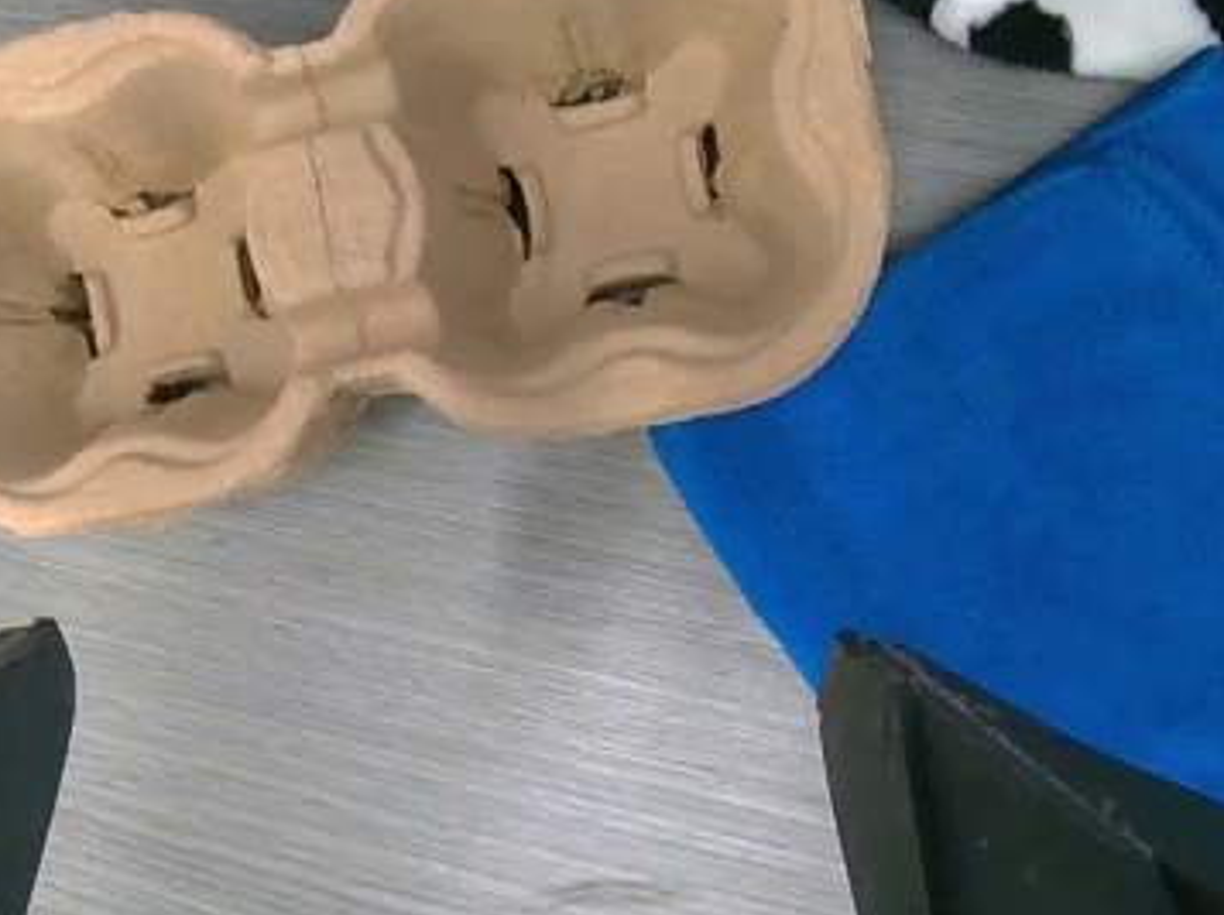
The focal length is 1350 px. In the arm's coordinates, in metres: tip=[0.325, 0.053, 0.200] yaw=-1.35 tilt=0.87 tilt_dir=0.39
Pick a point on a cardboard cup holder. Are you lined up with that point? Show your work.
Cardboard cup holder: pixel (560, 197)
Going straight down, the gripper lands at: (601, 569)
Gap right in the picture ≈ -0.007 m
Gap up in the picture ≈ 0.086 m
Picture right, in the arm's axes = (cos(yaw), sin(yaw)) = (cos(-1.35), sin(-1.35)) = (0.219, -0.976)
Picture up, in the arm's axes = (-sin(yaw), cos(yaw)) = (0.976, 0.219)
Move = gap right × picture right + gap up × picture up = -0.007 × (0.219, -0.976) + 0.086 × (0.976, 0.219) = (0.082, 0.026) m
Goal = tip + move = (0.325, 0.053) + (0.082, 0.026) = (0.407, 0.079) m
Length of the move = √(0.082² + 0.026²) = 0.086 m
Lined up (within 0.02 m)? 0.086 ≥ 0.02, so no
